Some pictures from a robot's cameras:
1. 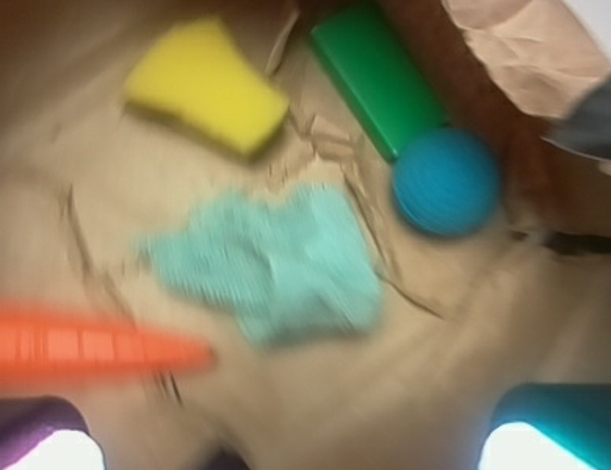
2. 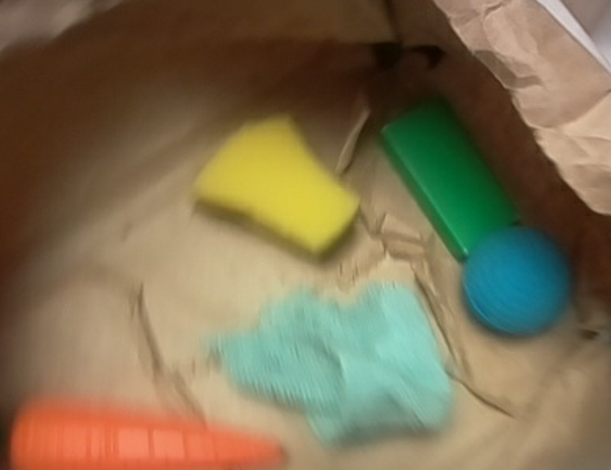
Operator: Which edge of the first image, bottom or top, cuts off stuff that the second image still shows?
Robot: Top.
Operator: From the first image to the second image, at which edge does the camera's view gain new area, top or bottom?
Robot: Top.
